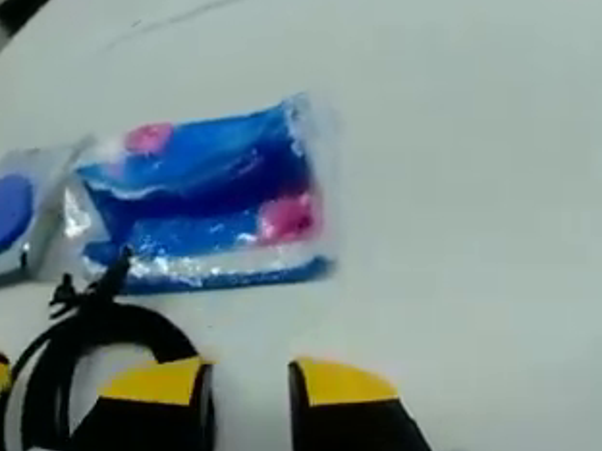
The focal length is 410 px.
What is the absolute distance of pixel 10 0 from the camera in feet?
7.500

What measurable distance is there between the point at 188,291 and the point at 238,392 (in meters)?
0.056

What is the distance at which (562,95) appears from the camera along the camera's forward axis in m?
0.176

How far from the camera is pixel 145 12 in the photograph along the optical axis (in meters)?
0.425

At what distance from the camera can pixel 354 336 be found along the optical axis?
150 mm

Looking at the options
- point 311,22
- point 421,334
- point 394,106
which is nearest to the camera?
point 421,334

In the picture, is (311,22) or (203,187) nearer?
(203,187)

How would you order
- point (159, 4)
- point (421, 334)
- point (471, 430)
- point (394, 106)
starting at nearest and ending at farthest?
1. point (471, 430)
2. point (421, 334)
3. point (394, 106)
4. point (159, 4)

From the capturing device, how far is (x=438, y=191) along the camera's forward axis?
173mm

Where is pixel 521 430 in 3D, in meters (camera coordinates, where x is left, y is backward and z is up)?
(-0.076, -0.111, -0.071)

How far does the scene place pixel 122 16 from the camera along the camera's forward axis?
452 millimetres

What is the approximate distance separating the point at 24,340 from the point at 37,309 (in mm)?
21

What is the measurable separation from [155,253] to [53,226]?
9.8cm

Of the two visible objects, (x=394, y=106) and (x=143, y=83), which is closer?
(x=394, y=106)

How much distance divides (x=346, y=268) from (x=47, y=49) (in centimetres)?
60.6

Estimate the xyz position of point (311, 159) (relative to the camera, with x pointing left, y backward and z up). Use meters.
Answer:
(-0.006, -0.206, 0.033)

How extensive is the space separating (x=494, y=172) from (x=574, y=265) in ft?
0.184

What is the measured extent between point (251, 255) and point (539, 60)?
0.192 metres

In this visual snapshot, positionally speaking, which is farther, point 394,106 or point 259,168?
point 394,106

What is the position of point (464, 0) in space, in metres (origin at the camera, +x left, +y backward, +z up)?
(-0.123, -0.244, 0.153)

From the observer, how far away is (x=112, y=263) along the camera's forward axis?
187mm

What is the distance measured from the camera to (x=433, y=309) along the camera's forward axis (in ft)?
0.481

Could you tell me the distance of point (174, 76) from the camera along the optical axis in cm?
30.2
